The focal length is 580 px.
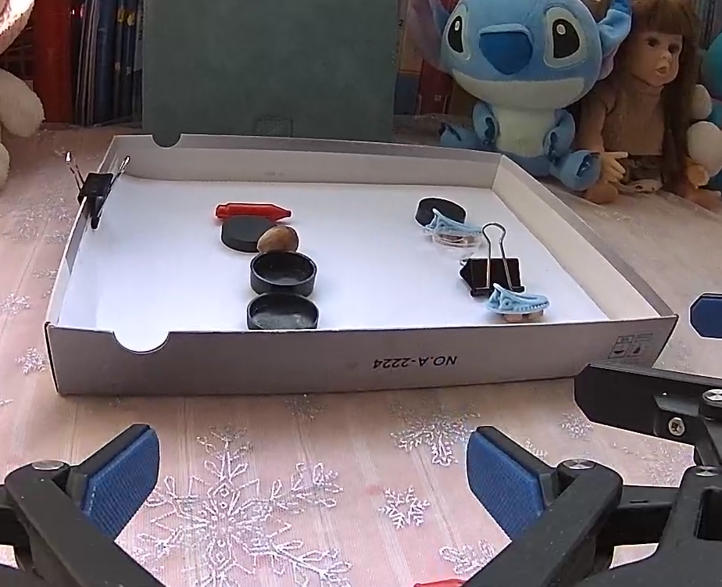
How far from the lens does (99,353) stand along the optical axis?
0.659 feet

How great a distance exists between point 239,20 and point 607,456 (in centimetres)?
40.2

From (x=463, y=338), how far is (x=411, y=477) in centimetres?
6.2

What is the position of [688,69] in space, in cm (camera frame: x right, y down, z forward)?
(35.3, -23.6, 51.9)

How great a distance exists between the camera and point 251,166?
1.338 feet

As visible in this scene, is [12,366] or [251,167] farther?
[251,167]

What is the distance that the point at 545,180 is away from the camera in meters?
0.526

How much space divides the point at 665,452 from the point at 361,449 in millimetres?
148

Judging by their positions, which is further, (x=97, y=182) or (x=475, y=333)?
(x=97, y=182)

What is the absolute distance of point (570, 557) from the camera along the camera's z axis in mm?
70

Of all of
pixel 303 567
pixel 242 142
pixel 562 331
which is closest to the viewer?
pixel 303 567

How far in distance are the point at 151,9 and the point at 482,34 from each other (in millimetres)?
270

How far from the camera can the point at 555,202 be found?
0.390 m

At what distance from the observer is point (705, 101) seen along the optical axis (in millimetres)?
551

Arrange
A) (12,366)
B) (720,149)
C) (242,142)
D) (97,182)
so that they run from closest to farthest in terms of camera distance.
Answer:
(12,366) < (97,182) < (242,142) < (720,149)

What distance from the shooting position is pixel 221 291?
287 millimetres

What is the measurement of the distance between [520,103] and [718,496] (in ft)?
1.499

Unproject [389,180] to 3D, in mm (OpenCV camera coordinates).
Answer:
(22, -86, 440)

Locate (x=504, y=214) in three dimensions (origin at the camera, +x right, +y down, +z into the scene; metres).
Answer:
(0.108, -0.059, 0.426)

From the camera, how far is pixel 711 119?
0.572 meters

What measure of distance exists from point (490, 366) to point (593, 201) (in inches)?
12.46

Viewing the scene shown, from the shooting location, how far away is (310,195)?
0.403 metres
